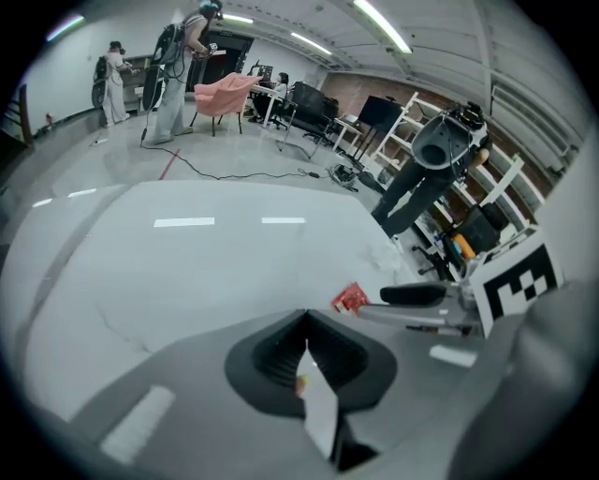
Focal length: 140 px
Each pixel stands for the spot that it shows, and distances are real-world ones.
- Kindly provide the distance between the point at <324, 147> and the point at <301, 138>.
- 1.9 ft
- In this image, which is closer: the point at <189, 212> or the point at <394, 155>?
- the point at <189, 212>
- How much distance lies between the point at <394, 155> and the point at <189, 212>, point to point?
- 11.6 ft
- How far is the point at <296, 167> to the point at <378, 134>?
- 8.6 ft
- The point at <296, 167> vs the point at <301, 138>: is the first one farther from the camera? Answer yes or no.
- no
